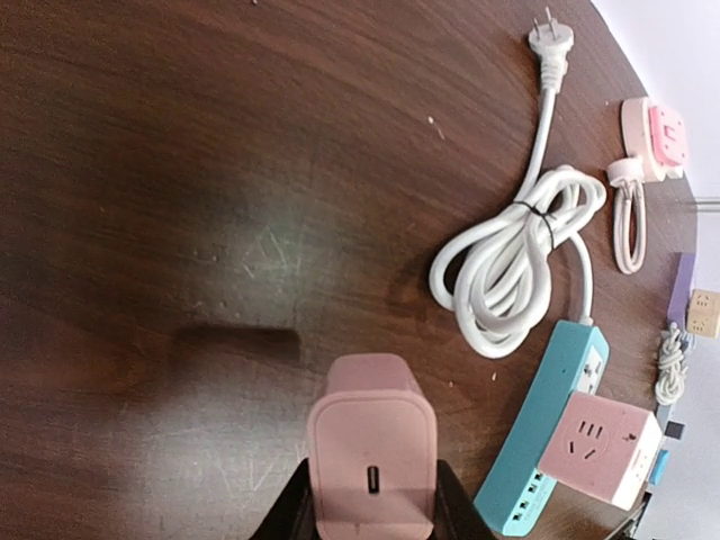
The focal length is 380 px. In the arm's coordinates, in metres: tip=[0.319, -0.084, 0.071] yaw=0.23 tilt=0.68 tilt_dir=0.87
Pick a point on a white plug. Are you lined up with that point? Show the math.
White plug: pixel (551, 39)
Going straight down, the gripper lands at: (373, 477)
Offset right in the picture ≈ 0.175 m
Offset up in the picture ≈ 0.220 m
Picture right, in the arm's axes = (cos(yaw), sin(yaw)) = (cos(0.23), sin(0.23)) = (0.974, 0.228)
Picture up, in the arm's axes = (-sin(yaw), cos(yaw)) = (-0.228, 0.974)
Move = offset right * picture right + offset up * picture up = 0.175 * (0.974, 0.228) + 0.220 * (-0.228, 0.974) = (0.120, 0.254) m
New position = tip + move = (0.319, -0.084) + (0.120, 0.254) = (0.439, 0.170) m
Distance to move = sqrt(0.120^2 + 0.254^2) = 0.281 m
Lined up (within 0.02 m)? 0.281 >= 0.02, so no
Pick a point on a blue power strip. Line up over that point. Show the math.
Blue power strip: pixel (513, 495)
Going straight down, the gripper lands at: (373, 477)
Offset right in the picture ≈ 0.137 m
Offset up in the picture ≈ -0.090 m
Picture right, in the arm's axes = (cos(yaw), sin(yaw)) = (cos(0.23), sin(0.23)) = (0.974, 0.228)
Picture up, in the arm's axes = (-sin(yaw), cos(yaw)) = (-0.228, 0.974)
Move = offset right * picture right + offset up * picture up = 0.137 * (0.974, 0.228) + (-0.090) * (-0.228, 0.974) = (0.154, -0.056) m
New position = tip + move = (0.319, -0.084) + (0.154, -0.056) = (0.473, -0.140) m
Distance to move = sqrt(0.154^2 + (-0.056)^2) = 0.164 m
Lined up before the move (within 0.02 m)? 0.164 >= 0.02, so no
